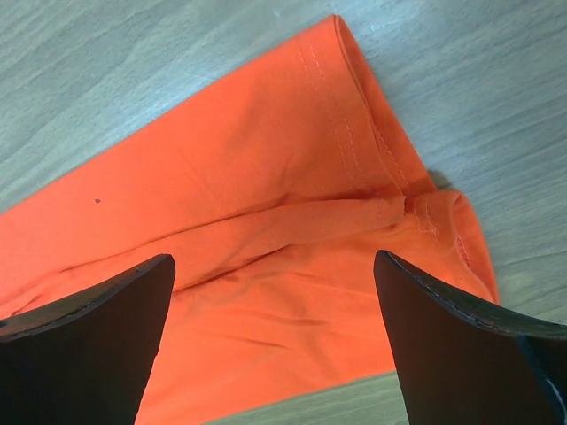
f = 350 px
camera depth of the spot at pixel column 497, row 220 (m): 0.184
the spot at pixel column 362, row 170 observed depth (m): 0.176
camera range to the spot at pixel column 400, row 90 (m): 0.167
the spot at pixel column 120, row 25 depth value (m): 0.174
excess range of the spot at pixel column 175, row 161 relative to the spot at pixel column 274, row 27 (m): 0.030
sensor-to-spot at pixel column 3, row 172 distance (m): 0.216
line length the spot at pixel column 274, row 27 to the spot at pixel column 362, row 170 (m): 0.081
